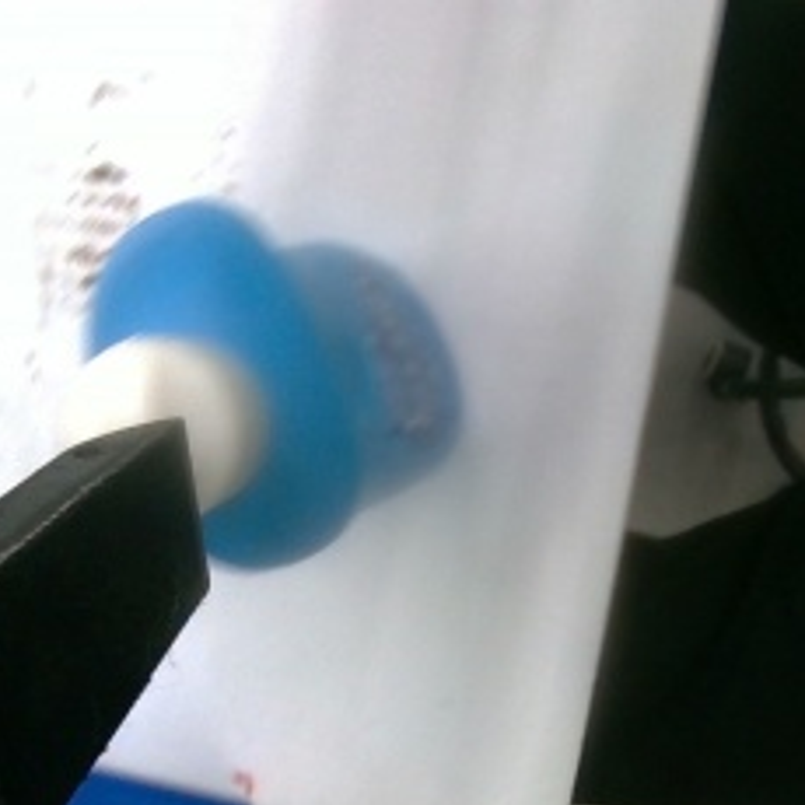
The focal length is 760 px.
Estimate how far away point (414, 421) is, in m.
0.316
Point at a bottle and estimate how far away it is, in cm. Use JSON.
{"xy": [257, 341], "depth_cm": 14.8}
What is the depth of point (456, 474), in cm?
31.8
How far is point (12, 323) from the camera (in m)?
0.328
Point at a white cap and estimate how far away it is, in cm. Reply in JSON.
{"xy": [159, 376], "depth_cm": 10.9}
